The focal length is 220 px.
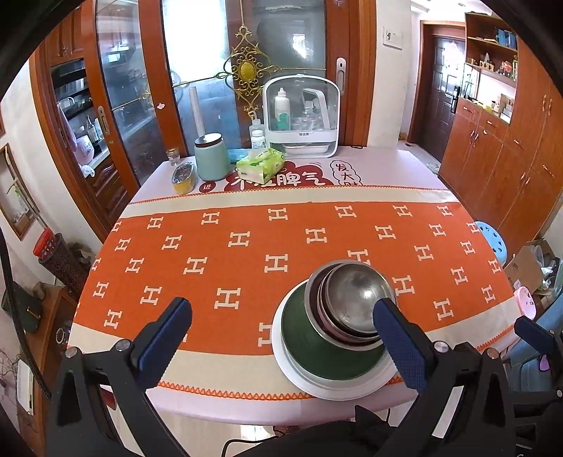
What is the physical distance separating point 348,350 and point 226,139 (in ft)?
2.83

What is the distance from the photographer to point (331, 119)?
25.15 inches

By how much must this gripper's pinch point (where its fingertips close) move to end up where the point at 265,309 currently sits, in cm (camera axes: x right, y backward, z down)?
(-2.6, -23.6, 9.1)

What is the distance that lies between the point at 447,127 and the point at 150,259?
11.052 ft

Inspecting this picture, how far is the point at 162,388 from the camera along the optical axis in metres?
0.26

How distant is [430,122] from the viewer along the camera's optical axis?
2.30 metres

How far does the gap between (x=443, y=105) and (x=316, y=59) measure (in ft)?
9.02

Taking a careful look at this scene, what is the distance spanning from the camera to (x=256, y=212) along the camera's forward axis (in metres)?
0.55

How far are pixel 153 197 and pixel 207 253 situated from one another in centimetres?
36.1

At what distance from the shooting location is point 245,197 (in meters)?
0.59

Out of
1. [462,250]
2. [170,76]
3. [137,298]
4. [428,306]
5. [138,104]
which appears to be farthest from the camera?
[138,104]

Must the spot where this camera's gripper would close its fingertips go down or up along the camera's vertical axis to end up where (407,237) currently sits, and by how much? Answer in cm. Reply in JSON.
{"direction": "up", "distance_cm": 3.8}

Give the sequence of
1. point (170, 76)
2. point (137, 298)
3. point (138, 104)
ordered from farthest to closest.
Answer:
point (138, 104)
point (170, 76)
point (137, 298)

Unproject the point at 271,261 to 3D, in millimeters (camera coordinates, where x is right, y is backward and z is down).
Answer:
(-17, -440, 47)

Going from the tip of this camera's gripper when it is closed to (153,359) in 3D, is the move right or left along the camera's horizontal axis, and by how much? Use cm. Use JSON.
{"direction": "left", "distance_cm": 5.0}

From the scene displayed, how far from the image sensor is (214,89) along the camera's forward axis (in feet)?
2.16

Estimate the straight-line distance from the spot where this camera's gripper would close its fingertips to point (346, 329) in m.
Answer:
0.16

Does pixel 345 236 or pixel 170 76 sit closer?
pixel 345 236

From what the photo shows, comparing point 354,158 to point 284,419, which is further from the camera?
point 354,158

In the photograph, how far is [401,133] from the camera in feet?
9.21

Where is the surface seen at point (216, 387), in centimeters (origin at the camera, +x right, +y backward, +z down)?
(-9.9, -27.0, 23.4)

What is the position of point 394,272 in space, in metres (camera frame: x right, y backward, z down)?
(0.238, -0.402, 0.072)

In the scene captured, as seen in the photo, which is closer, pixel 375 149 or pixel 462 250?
pixel 462 250

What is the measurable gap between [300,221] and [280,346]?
0.30m

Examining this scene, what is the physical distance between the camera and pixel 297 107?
2.094 ft

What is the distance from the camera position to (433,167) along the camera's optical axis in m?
2.18

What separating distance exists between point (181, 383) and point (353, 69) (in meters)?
1.03
